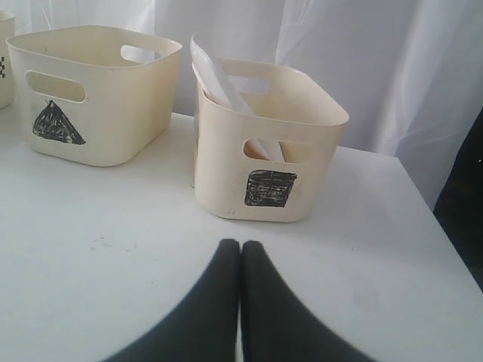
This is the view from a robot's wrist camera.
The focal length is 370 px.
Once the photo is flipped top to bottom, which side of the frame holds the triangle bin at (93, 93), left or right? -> left
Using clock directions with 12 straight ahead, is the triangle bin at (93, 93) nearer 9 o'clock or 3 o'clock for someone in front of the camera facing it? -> 3 o'clock
